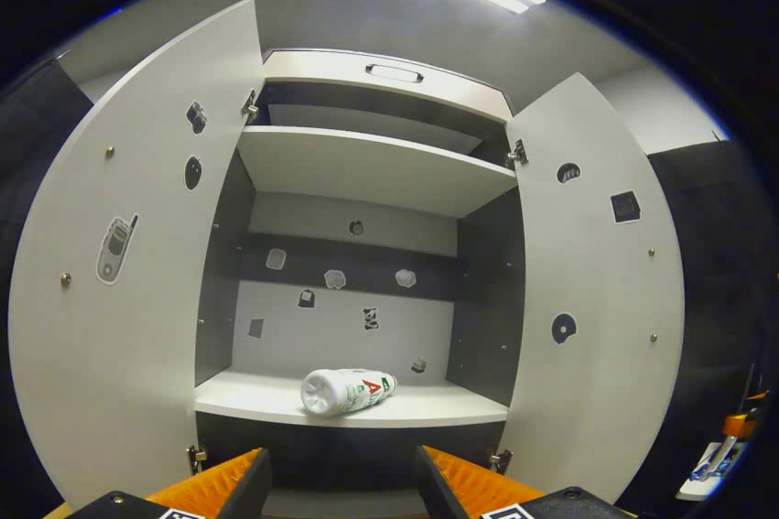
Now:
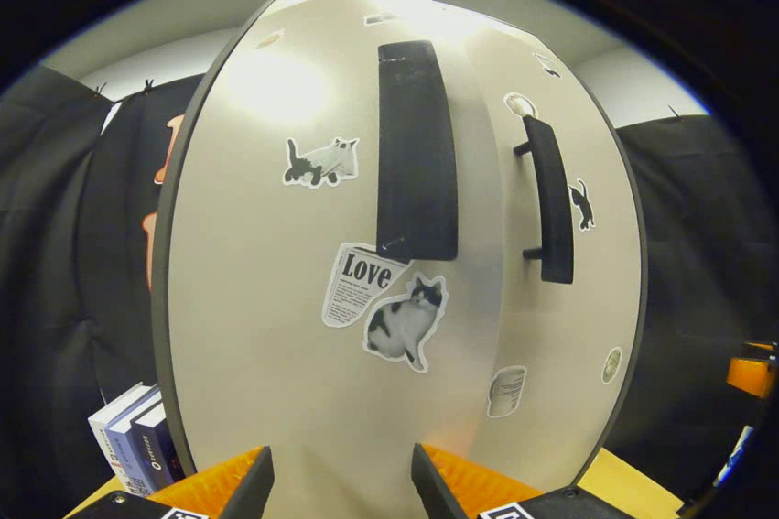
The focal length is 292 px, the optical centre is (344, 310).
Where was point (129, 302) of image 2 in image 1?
hidden
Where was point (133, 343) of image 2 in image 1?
hidden
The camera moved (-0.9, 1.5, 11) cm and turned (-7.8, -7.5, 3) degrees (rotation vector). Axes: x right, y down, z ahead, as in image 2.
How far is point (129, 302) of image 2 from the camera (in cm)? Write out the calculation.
Same point in image 1: hidden, so can't triangulate
Depth ≈ 67.4 cm
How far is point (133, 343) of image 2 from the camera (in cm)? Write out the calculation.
Same point in image 1: hidden, so can't triangulate
Depth ≈ 68.9 cm
